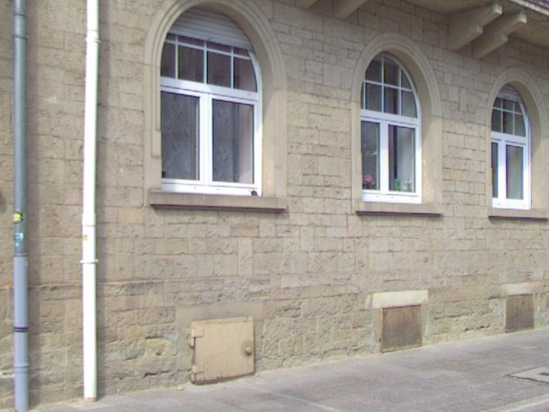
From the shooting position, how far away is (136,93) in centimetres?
709

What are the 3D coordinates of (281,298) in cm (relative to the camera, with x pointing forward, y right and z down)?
(821, 7, 98)

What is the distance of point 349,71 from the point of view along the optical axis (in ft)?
30.0

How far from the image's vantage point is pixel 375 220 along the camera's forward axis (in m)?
9.42

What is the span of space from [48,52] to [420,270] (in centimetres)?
562

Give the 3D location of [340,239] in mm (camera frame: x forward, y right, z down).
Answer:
(8939, 769, 380)

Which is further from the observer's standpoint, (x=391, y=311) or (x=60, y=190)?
(x=391, y=311)

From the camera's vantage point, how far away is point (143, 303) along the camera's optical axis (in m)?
7.00

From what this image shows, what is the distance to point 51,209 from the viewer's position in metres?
6.43

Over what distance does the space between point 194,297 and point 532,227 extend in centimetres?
672

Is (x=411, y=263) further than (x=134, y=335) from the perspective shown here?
Yes

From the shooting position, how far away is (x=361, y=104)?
928 centimetres

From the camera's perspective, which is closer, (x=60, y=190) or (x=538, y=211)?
(x=60, y=190)

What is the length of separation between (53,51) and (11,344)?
2.45 m

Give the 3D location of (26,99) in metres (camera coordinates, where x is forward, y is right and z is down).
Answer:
(6.11, -2.05, -0.85)

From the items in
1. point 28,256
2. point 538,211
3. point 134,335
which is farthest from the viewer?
point 538,211

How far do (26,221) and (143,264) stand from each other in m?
1.26

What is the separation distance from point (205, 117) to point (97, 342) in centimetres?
259

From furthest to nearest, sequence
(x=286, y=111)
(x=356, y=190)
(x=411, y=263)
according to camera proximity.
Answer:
(x=411, y=263), (x=356, y=190), (x=286, y=111)

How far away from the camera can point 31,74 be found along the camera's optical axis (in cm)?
634

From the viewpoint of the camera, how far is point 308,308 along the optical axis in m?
8.49

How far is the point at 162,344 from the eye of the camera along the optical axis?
7134 millimetres

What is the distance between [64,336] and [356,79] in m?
4.75
